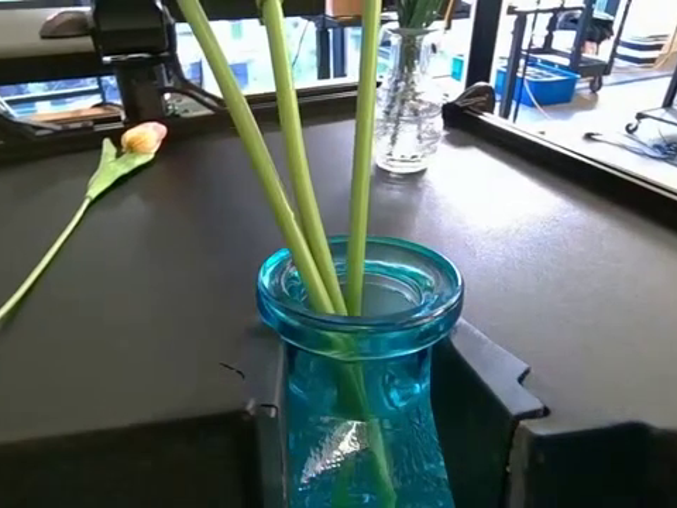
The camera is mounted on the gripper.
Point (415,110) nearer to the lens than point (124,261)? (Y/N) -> N
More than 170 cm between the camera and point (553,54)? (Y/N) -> Y
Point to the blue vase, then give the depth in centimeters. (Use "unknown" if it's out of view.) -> (360,339), 8.7 cm
